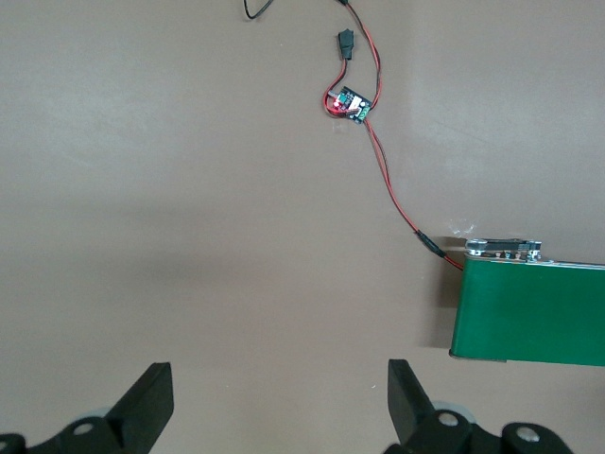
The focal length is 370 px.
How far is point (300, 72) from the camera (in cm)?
53.3
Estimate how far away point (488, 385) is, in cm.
62.4
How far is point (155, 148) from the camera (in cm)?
55.4
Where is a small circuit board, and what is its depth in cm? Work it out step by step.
Pixel: (352, 103)
Opposite edges: (337, 96), (366, 114)
Size in the image = sqrt((366 - 337)**2 + (114 - 96)**2) = 34 px
Actual size ~ 5.0 cm
Distance from the camera = focal length * actual size / size in the image = 370 * 5.0 / 34 = 54.4 cm
